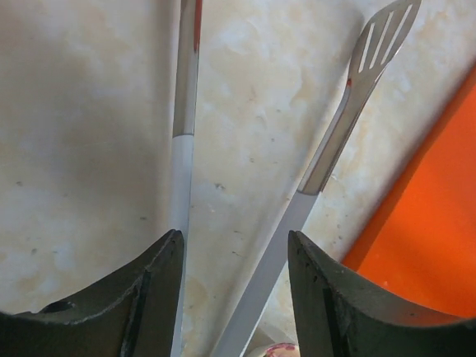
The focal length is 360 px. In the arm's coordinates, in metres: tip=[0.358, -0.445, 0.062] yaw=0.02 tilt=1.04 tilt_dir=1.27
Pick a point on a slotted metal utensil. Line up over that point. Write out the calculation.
Slotted metal utensil: at (387, 27)
Where the gripper would land: (196, 238)
Offset right in the image: about 0.123 m
Offset up in the image: about 0.136 m
Image right, in the arm's axes = (cos(yaw), sin(yaw)) = (cos(0.02), sin(0.02)) = (1.000, 0.020)
Image up, in the arm's axes = (-sin(yaw), cos(yaw)) = (-0.020, 1.000)
Move = offset right * image right + offset up * image up = 0.123 * (1.000, 0.020) + 0.136 * (-0.020, 1.000) = (0.120, 0.138) m
Target = tip + move = (0.358, -0.445) + (0.120, 0.138) = (0.478, -0.307) m
Length of the move = sqrt(0.120^2 + 0.138^2) = 0.183 m
Already lined up (within 0.02 m)? 0.183 >= 0.02, so no
